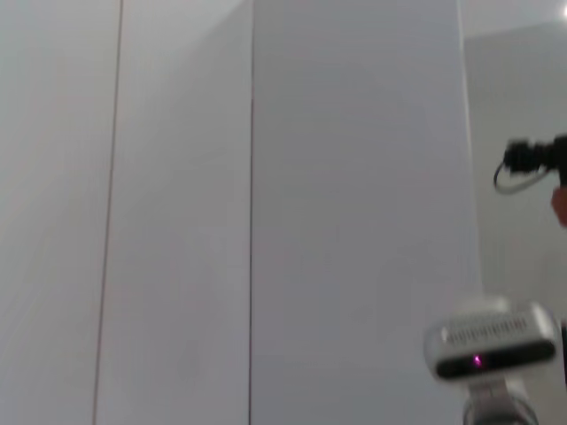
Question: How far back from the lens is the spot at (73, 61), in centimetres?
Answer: 59.5 cm.

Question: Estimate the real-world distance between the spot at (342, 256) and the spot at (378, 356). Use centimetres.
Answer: 17.9 cm.

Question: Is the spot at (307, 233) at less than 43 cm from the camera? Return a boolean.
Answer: False

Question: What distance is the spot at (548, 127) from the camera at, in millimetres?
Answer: 1743 mm.

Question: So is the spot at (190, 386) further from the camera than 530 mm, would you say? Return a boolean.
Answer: True

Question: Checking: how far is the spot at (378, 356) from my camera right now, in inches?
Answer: 35.4 in.

